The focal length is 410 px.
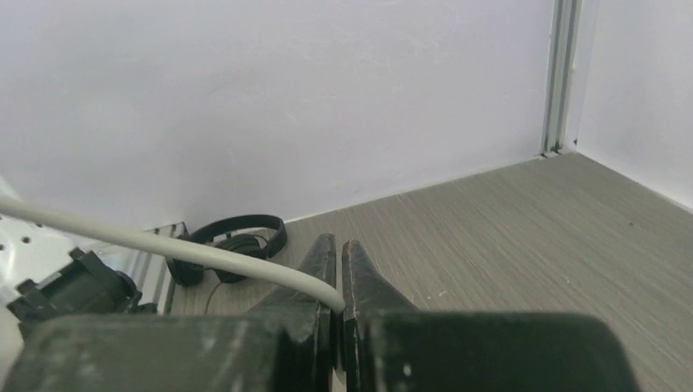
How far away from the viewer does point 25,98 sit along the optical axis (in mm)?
581

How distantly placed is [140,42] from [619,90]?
73.8 centimetres

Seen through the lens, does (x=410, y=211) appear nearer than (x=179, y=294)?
No

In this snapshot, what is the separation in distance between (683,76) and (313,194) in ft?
1.910

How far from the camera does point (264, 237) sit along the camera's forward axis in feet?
2.025

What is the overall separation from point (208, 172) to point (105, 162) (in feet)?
0.521

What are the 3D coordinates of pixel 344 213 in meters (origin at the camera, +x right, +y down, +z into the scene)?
(-0.004, 0.029, 0.676)

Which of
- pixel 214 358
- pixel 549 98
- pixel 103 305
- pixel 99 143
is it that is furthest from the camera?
pixel 549 98

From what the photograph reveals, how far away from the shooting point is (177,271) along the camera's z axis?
545mm

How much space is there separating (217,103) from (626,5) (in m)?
0.638

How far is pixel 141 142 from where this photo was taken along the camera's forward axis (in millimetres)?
646

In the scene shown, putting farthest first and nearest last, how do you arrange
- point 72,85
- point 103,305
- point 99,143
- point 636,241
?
point 99,143
point 72,85
point 636,241
point 103,305

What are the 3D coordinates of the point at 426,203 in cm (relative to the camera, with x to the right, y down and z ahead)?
(13.1, 1.2, 66.5)

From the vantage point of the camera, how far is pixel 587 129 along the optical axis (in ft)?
2.402

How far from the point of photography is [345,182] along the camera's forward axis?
0.763 metres

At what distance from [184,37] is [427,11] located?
378mm

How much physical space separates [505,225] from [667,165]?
26.2 centimetres

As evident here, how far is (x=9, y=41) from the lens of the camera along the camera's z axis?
54.5 cm

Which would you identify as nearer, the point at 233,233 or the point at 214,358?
the point at 214,358

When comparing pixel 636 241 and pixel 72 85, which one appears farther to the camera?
pixel 72 85

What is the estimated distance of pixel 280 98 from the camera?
0.664 m

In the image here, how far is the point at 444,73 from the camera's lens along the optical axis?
70.9cm

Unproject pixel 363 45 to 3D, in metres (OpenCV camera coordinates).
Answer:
(0.028, -0.243, 0.655)
